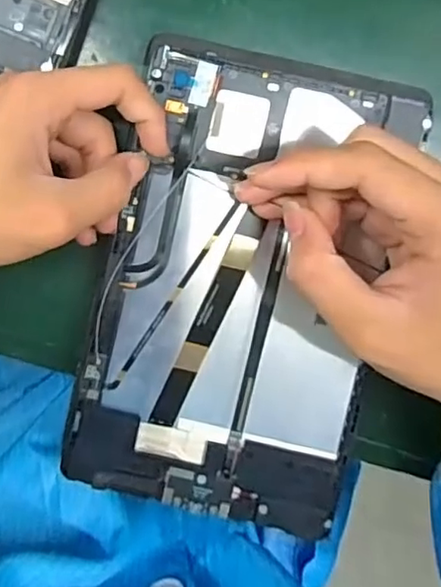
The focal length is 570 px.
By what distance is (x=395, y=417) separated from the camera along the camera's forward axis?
0.380 metres

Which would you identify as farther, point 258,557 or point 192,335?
point 258,557

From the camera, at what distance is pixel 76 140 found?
10.91 inches

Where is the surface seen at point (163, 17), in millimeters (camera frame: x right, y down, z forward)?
(-31, -157, 295)

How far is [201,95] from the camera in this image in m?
0.287

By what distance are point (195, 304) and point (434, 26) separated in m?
0.210

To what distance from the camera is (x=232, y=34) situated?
302mm

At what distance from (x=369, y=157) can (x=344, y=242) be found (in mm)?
88

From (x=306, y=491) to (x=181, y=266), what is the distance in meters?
0.140

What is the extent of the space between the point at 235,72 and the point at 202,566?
30.2 cm

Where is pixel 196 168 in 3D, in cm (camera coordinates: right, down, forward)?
(-1.3, -6.8, 29.9)

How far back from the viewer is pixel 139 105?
10.25 inches

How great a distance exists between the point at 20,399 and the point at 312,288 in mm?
271

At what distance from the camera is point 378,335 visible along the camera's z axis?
0.879ft

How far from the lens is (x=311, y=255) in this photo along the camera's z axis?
0.267 meters

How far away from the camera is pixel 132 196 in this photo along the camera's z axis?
0.297 metres

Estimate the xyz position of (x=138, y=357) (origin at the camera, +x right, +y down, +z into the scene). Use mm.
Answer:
(-47, 31, 326)

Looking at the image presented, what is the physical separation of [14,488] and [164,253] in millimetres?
195

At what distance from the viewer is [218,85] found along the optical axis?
0.943ft
